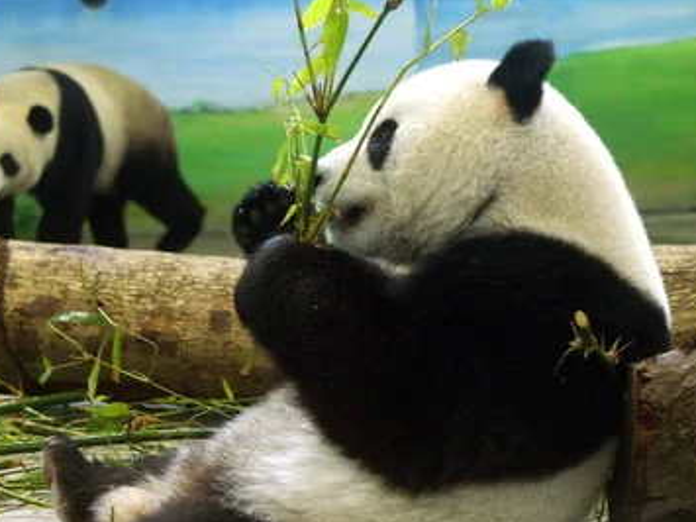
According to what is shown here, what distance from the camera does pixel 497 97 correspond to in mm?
2412

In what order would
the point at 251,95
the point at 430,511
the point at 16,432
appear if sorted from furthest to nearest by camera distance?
1. the point at 251,95
2. the point at 16,432
3. the point at 430,511

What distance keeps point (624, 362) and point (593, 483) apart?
8.7 inches

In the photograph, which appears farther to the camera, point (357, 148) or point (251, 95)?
point (251, 95)

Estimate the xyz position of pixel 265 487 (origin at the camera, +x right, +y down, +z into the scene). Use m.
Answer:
(-0.14, 0.38, 2.19)

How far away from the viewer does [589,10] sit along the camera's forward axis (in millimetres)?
7218

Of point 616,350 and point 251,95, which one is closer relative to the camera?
point 616,350

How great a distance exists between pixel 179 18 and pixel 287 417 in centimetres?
504

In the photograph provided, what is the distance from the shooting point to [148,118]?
7164mm

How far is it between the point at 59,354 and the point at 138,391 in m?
0.30

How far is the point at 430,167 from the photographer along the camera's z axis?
242 centimetres

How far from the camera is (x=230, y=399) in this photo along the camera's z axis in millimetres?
3632

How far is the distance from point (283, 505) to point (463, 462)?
1.02ft

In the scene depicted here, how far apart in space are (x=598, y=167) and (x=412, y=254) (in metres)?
0.38

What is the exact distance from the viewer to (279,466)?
2.22 m

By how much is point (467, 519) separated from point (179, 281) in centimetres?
196

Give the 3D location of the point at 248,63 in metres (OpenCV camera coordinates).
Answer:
(-0.55, -1.08, 7.11)

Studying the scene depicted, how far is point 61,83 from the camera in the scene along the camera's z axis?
281 inches

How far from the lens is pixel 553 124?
2392 mm

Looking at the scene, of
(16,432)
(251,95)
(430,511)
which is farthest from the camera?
(251,95)

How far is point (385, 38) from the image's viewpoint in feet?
22.8

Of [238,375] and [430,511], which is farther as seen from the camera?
[238,375]

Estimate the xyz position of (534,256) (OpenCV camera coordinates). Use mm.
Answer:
(318, -8, 2227)
